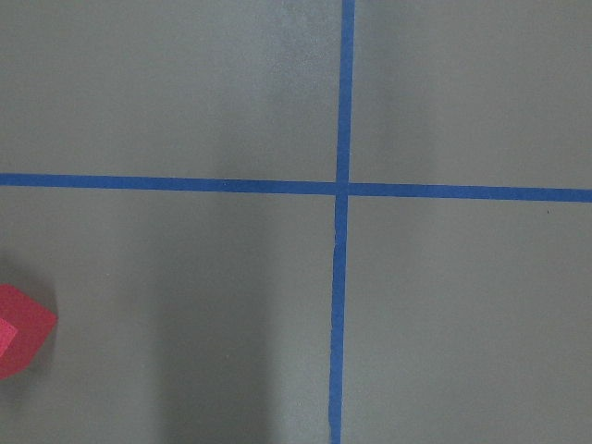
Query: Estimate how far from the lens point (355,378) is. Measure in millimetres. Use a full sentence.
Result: The depth of point (355,378) is 334 millimetres.
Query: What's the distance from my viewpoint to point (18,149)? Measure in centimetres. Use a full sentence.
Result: Measured from the camera, point (18,149) is 34.3 centimetres away.
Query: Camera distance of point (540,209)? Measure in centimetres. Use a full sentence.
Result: From the viewpoint of this photo, point (540,209) is 33.4 centimetres away.
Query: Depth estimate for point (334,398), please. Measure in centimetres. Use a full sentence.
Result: Point (334,398) has a depth from the camera of 33.4 centimetres.
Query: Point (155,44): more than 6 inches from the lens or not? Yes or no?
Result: yes
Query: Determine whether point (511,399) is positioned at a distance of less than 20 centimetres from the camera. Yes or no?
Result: no
